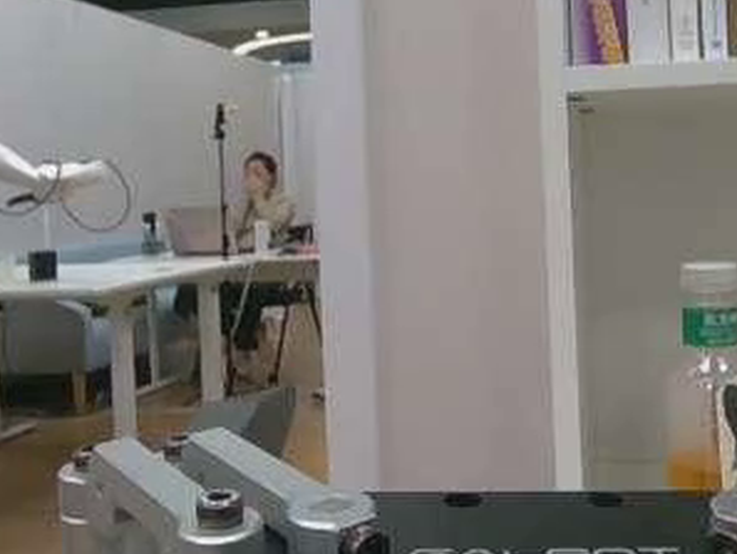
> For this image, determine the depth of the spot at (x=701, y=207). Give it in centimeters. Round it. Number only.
87
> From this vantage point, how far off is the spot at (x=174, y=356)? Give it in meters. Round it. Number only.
5.18
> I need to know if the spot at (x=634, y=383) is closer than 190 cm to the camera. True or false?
True
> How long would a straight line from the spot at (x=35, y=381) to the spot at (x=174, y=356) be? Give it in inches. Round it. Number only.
28
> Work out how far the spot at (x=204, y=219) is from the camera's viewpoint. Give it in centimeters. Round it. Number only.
466
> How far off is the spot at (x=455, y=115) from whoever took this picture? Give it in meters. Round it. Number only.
0.93
